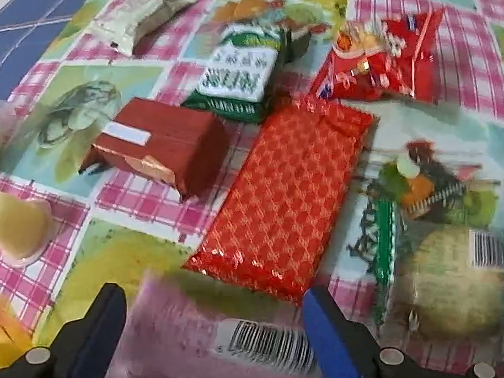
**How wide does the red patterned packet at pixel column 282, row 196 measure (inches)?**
2.1 in.

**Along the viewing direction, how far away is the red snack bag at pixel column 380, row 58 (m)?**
0.149 m.

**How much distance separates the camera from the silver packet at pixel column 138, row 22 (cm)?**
24.5 cm.

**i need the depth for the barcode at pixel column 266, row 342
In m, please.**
0.106 m.

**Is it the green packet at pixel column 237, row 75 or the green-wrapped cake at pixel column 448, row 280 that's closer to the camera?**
The green-wrapped cake.

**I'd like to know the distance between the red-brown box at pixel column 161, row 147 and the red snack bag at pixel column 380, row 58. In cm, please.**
12.4 cm.

